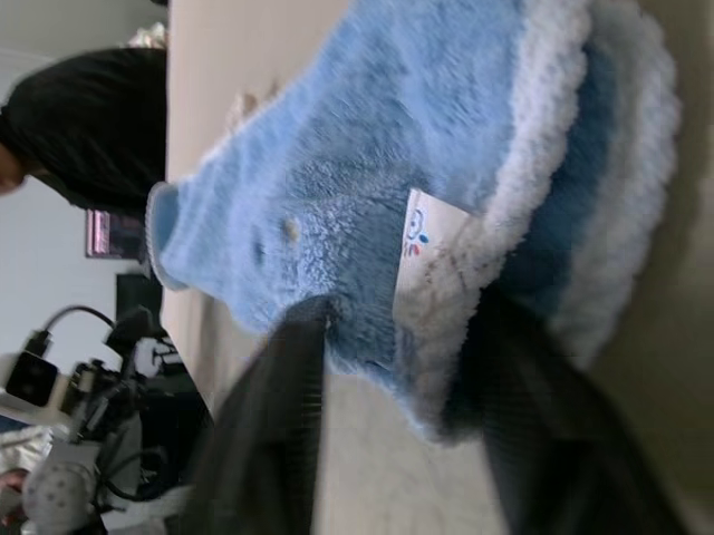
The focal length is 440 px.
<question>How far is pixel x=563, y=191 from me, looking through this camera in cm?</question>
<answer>7.3</answer>
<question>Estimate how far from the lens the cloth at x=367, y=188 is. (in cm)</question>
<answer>10.9</answer>
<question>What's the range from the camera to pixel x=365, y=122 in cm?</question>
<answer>11.5</answer>
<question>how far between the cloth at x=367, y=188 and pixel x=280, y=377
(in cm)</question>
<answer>5.6</answer>
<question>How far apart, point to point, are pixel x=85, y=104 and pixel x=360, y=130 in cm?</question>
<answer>103.8</answer>
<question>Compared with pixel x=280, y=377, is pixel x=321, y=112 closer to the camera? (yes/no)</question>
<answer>No.</answer>
